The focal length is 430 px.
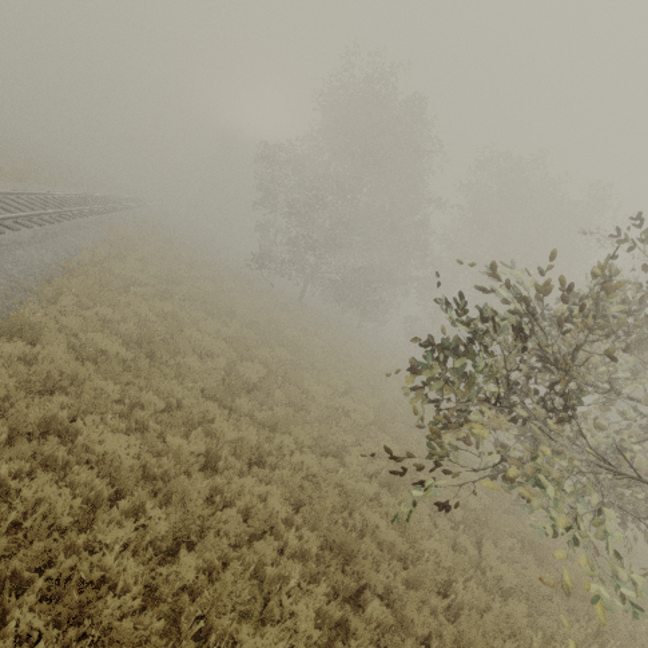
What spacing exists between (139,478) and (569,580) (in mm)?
5477

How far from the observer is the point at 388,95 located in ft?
96.0

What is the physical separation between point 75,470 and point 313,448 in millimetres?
5437

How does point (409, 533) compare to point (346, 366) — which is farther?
point (346, 366)

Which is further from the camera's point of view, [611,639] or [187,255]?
[187,255]

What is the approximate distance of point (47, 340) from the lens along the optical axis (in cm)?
830

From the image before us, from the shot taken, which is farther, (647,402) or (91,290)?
(91,290)

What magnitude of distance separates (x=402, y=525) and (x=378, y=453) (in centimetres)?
360

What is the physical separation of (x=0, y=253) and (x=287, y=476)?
373 inches

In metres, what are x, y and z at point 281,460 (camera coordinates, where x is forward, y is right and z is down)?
(8.28, -0.84, 2.71)

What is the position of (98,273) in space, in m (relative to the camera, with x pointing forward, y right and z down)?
(13.23, -6.88, -1.50)

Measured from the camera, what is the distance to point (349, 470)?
946cm

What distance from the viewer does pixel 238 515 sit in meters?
6.07

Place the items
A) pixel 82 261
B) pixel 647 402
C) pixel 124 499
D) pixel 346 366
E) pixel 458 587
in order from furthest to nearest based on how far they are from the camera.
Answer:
pixel 346 366
pixel 82 261
pixel 458 587
pixel 647 402
pixel 124 499

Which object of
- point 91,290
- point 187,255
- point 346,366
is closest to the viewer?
point 91,290

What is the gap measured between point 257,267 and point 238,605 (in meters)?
26.9

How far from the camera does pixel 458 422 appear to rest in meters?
5.93

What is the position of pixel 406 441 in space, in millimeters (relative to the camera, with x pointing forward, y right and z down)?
(13347, 2643, 3772)

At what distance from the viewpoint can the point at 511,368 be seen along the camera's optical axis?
6.75 metres

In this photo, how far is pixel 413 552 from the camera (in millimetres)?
7394

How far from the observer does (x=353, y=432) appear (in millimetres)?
11612

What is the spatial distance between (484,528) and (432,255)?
99.3ft

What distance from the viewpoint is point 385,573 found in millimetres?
6612
